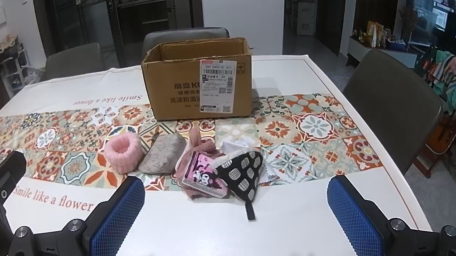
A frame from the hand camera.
From the camera, how far is the brown cardboard box? (in mm) Leave out the unit.
436
I'm curious how wide the brown cardboard box is. (in mm) Leave out the unit.
228
How far from the camera would you say the grey pouch is? (in mm) Leave out the unit.
375
i need the depth for the pink card pack
(in mm) Leave out the unit.
324
